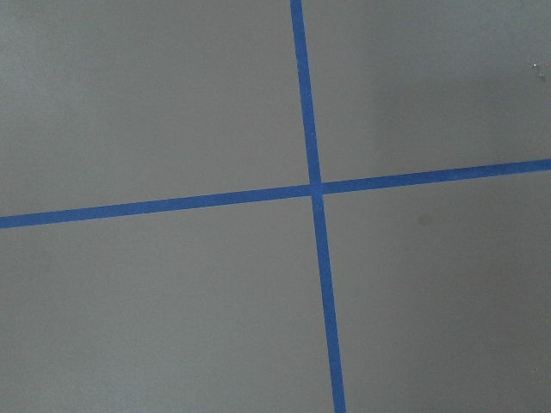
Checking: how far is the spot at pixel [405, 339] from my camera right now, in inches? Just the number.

14

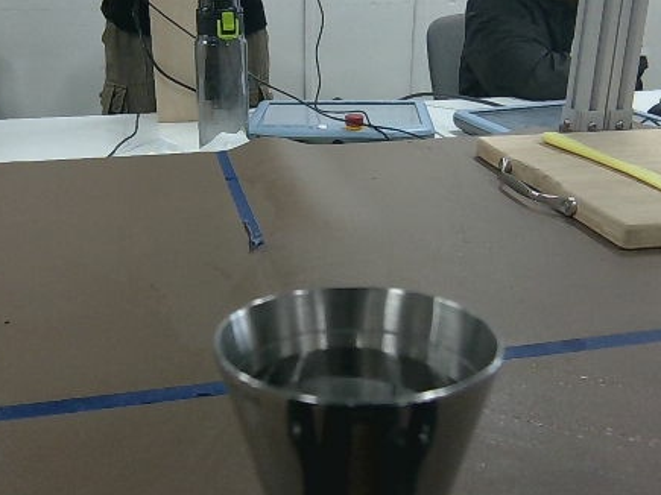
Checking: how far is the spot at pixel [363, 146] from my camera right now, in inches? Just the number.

28

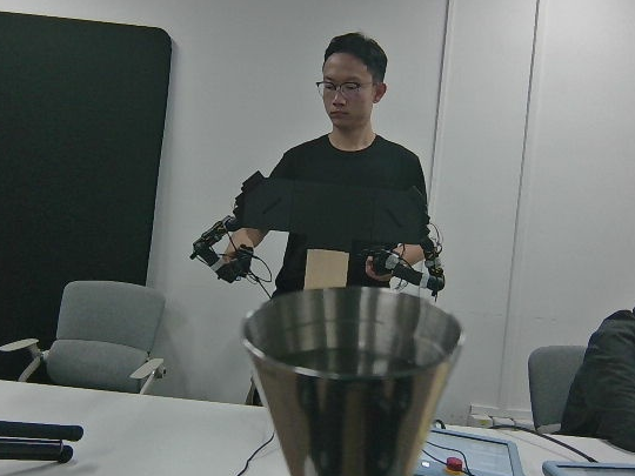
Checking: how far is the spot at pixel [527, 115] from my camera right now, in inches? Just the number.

102

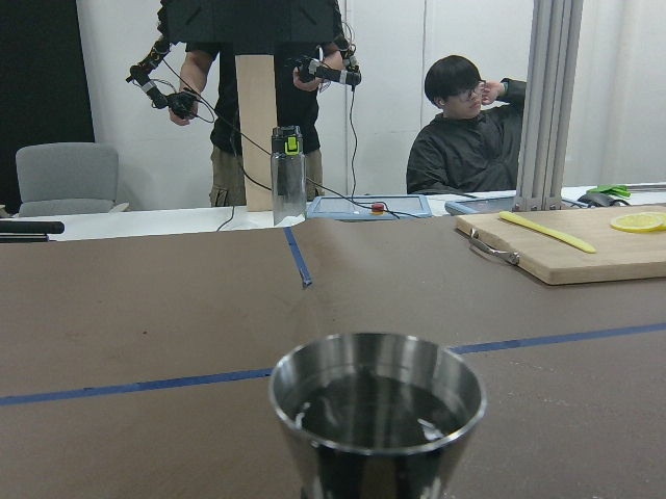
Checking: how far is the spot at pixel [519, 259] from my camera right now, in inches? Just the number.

21

